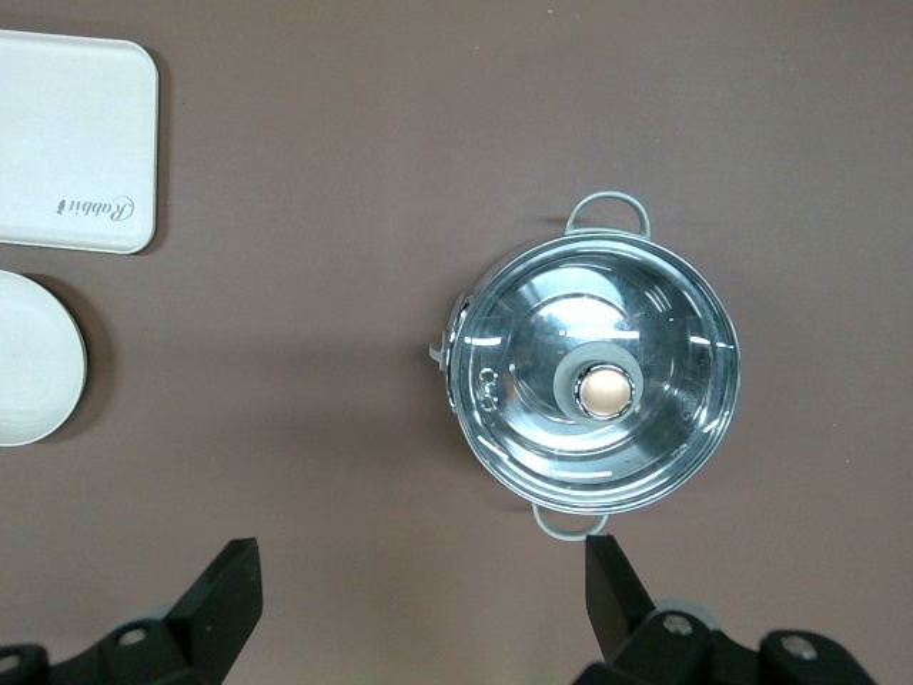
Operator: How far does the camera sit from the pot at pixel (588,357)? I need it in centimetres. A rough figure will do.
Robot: It's 42 centimetres away.
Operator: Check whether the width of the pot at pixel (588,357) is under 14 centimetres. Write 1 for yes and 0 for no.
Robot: 0
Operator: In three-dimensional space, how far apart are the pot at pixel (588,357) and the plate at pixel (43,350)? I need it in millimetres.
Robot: ~601 millimetres
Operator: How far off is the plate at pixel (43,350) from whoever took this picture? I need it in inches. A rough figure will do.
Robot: Roughly 24 inches.
